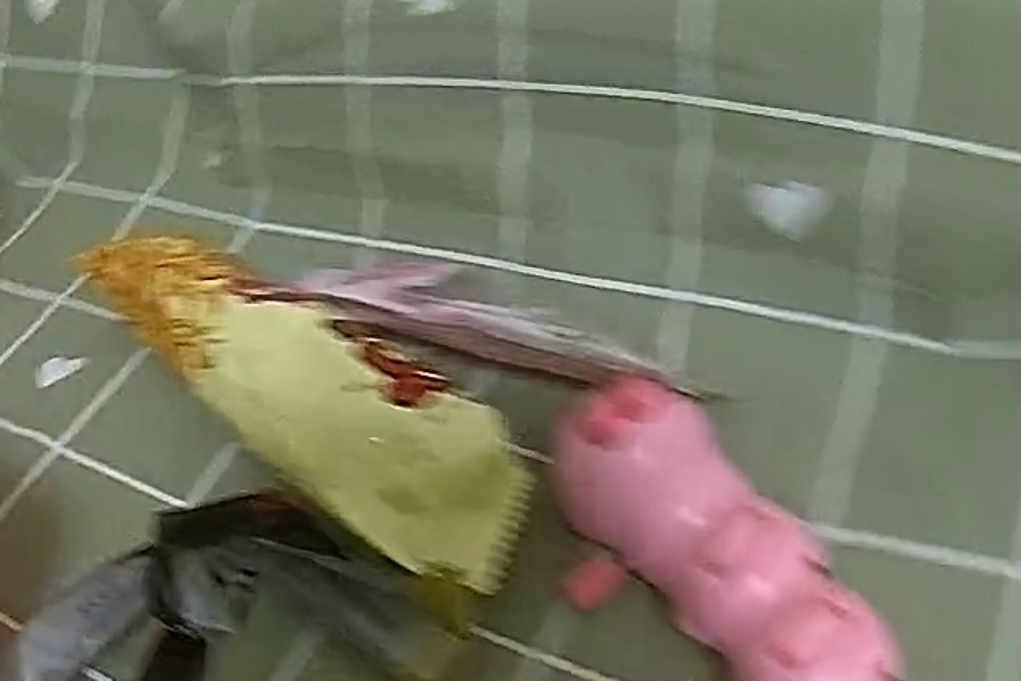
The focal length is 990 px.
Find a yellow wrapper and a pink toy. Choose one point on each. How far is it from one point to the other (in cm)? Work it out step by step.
Yellow wrapper: pixel (404, 460), depth: about 21.0 cm
Pink toy: pixel (643, 474), depth: about 19.5 cm
Offset across the image: about 4.8 cm
Depth offset = 21.0 - 19.5 = 1.5 cm
Straight-line distance = sqrt(offset across the image^2 + depth offset^2) = sqrt(4.8^2 + 1.5^2) = 5.0 cm
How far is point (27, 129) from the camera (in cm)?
36.0
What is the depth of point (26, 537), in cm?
24.7
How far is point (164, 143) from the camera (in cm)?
33.4
